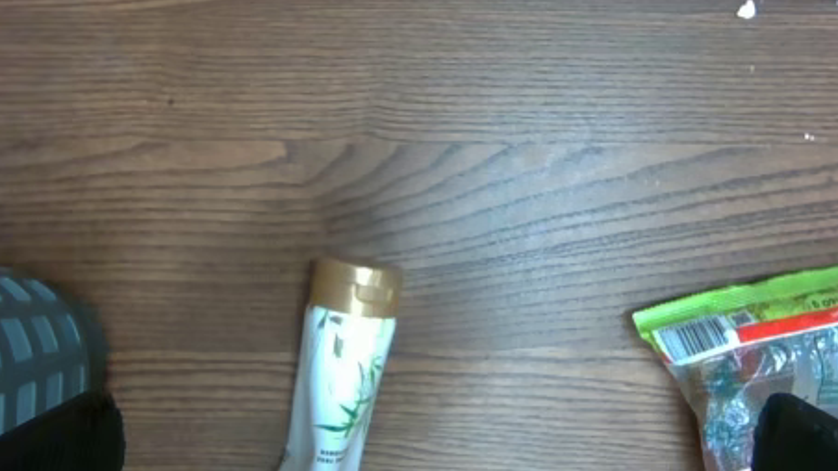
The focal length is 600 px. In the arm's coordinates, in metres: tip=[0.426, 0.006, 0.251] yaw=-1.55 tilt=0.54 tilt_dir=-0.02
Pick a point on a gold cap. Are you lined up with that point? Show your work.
Gold cap: at (356, 288)
Where the gripper would land: (419, 307)
Offset right in the picture ≈ -0.031 m
Offset up in the picture ≈ 0.013 m
Picture right, in the arm's axes = (cos(yaw), sin(yaw)) = (cos(-1.55), sin(-1.55)) = (0.021, -1.000)
Picture up, in the arm's axes = (-sin(yaw), cos(yaw)) = (1.000, 0.021)
Move = offset right × picture right + offset up × picture up = -0.031 × (0.021, -1.000) + 0.013 × (1.000, 0.021) = (0.012, 0.031) m
Goal = tip + move = (0.426, 0.006) + (0.012, 0.031) = (0.438, 0.037) m
Length of the move = √(0.012² + 0.031²) = 0.033 m
Lined up (within 0.02 m)? 0.033 ≥ 0.02, so no
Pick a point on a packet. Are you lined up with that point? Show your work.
Packet: at (781, 334)
Where the gripper would land: (419, 307)
Offset right in the picture ≈ 0.200 m
Offset up in the picture ≈ -0.012 m
Picture right, in the arm's axes = (cos(yaw), sin(yaw)) = (cos(-1.55), sin(-1.55)) = (0.021, -1.000)
Picture up, in the arm's axes = (-sin(yaw), cos(yaw)) = (1.000, 0.021)
Move = offset right × picture right + offset up × picture up = 0.200 × (0.021, -1.000) + (-0.012) × (1.000, 0.021) = (-0.008, -0.200) m
Goal = tip + move = (0.426, 0.006) + (-0.008, -0.200) = (0.418, -0.194) m
Length of the move = √((-0.008)² + (-0.200)²) = 0.200 m
Lined up (within 0.02 m)? 0.200 ≥ 0.02, so no
